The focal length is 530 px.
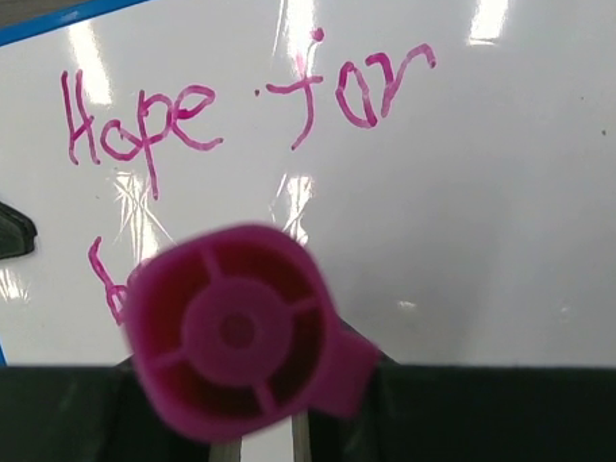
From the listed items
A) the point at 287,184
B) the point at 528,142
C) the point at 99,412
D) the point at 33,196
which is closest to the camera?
the point at 99,412

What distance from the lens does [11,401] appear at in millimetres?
32

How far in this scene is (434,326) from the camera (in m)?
0.18

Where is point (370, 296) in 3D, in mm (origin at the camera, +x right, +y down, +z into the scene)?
(21, 22, 184)

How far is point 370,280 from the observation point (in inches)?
7.19

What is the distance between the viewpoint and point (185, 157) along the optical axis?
0.623 feet

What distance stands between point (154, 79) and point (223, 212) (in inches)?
2.12

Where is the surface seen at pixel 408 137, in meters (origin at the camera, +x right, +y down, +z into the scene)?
(0.032, -0.030, 0.170)

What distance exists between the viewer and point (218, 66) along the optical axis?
0.587 ft

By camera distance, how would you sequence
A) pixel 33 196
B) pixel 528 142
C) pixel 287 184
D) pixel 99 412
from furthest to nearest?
pixel 33 196 → pixel 287 184 → pixel 528 142 → pixel 99 412

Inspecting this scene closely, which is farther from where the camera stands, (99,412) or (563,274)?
(563,274)

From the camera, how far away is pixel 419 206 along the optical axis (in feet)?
0.57

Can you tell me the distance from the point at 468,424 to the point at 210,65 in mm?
167

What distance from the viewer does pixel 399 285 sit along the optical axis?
0.18 m

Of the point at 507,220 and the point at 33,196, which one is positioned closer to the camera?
the point at 507,220

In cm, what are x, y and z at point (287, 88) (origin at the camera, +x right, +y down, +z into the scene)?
(-0.7, -4.8, 17.6)

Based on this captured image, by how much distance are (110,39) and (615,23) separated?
16.1 centimetres

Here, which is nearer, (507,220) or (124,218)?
(507,220)

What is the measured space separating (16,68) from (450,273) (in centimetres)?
17.8

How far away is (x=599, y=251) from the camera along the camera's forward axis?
0.540 ft

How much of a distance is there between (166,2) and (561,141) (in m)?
0.14

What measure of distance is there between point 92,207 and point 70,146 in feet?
0.08

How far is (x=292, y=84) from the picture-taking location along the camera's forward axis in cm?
17.5
